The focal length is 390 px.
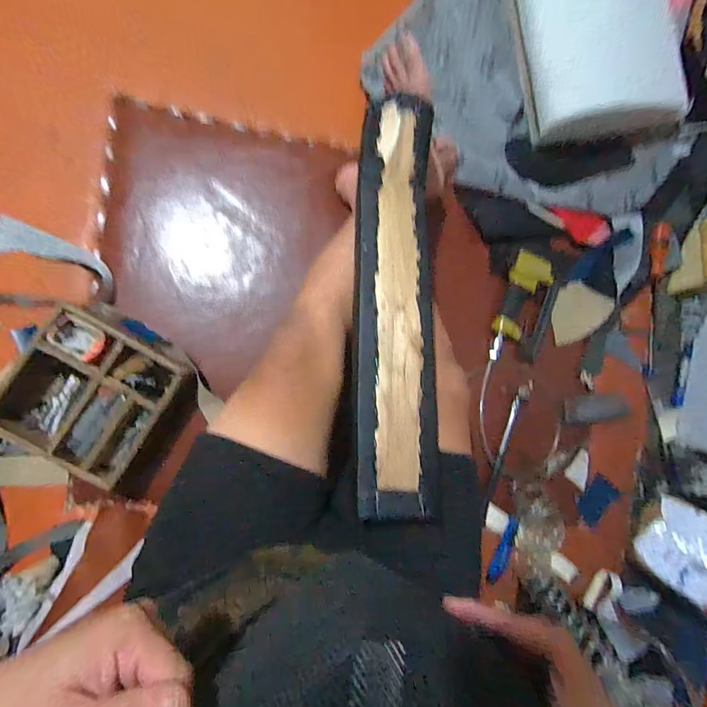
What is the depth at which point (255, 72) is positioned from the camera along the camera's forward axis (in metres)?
0.865

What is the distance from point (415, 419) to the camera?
1.611 feet

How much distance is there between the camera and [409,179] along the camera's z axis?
57.2cm

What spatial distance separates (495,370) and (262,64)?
847 mm

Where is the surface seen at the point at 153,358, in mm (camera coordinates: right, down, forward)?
(-326, 8, 630)

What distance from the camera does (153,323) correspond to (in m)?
0.686

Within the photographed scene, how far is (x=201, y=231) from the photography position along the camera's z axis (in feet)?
2.364

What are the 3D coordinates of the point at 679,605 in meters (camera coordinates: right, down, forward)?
(0.662, 0.512, 0.782)

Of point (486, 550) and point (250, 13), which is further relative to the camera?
point (250, 13)

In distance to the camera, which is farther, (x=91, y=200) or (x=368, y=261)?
(x=91, y=200)

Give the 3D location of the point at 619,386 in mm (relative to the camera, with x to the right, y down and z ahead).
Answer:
(569, 71, 825)

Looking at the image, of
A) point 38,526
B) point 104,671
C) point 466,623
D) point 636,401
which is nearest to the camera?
point 104,671

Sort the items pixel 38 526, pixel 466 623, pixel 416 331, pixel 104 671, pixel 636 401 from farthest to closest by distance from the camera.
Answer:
pixel 636 401 > pixel 38 526 > pixel 416 331 > pixel 466 623 > pixel 104 671

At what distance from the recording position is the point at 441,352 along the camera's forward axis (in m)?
0.581

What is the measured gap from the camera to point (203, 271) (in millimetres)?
710

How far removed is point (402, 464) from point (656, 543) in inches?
24.81

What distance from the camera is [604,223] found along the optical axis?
787 millimetres

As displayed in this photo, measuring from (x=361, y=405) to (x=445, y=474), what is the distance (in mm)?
140

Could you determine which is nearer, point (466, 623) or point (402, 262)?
point (466, 623)

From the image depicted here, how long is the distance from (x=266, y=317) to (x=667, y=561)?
885mm

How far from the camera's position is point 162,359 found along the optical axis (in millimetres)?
635

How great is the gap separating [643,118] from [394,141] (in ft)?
1.992

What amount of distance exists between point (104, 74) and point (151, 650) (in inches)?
37.20
